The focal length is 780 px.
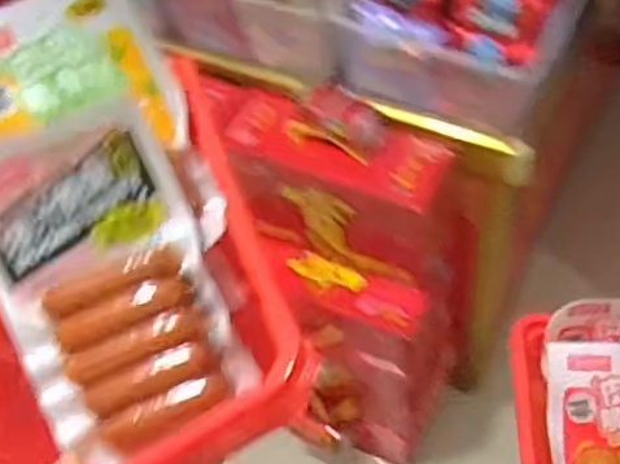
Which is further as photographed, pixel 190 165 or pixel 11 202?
pixel 190 165

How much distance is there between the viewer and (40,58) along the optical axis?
46.5 centimetres

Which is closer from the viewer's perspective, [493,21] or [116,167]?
[116,167]

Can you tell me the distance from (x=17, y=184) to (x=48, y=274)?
43 mm

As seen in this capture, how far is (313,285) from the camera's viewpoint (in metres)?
1.26

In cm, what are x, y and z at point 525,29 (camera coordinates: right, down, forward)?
(28.0, -26.3, 98.7)

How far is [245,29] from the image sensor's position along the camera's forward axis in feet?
4.02

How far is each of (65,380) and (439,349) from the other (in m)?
1.04

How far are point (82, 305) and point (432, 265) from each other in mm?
847

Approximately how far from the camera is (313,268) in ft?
4.08

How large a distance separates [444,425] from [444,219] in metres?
0.47

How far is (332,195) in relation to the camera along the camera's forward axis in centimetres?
110.8

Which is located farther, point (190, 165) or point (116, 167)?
point (190, 165)

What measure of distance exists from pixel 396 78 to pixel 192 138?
728mm

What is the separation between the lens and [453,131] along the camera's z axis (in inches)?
42.42

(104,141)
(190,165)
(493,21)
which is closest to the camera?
(104,141)

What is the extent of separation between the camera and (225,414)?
33.9 cm

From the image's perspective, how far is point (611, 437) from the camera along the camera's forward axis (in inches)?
19.86

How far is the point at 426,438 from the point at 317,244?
461 mm

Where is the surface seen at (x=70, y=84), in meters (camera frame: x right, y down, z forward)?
(-0.132, -0.082, 0.465)

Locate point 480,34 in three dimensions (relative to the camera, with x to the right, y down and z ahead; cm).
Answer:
(21.7, -25.1, 97.2)

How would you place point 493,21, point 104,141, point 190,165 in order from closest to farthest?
point 104,141, point 190,165, point 493,21

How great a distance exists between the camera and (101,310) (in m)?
0.38
